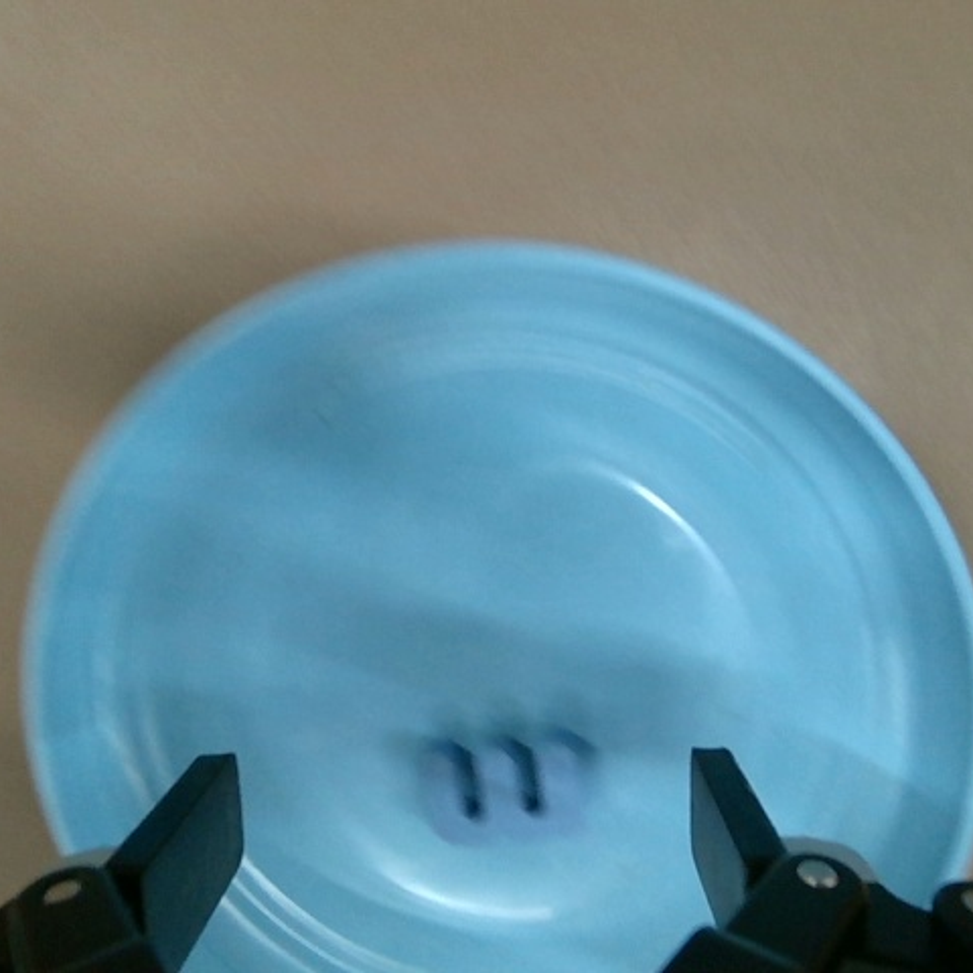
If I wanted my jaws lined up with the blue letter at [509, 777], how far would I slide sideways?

0.9 centimeters right

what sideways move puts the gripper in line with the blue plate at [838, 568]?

7.7 centimeters right

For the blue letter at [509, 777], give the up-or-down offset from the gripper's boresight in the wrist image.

0.8 centimeters down

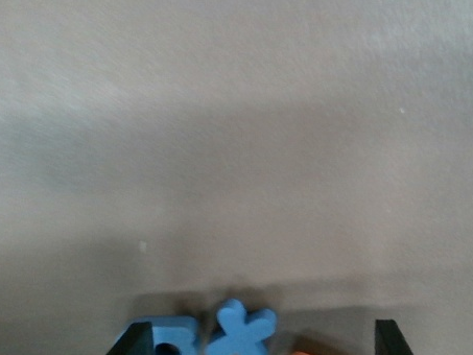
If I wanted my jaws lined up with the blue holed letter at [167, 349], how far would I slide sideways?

3.9 centimeters left

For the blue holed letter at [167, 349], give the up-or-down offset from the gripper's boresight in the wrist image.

0.7 centimeters down

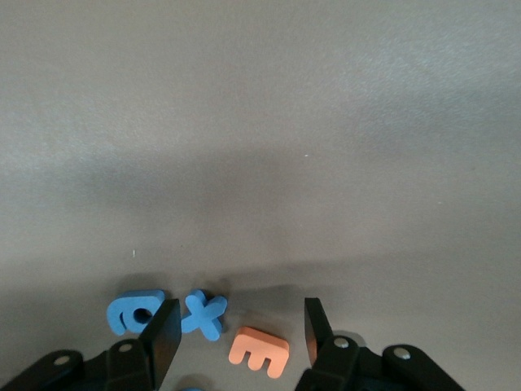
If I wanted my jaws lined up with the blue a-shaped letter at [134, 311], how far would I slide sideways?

6.1 centimeters left

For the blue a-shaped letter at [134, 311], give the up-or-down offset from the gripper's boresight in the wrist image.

0.6 centimeters down

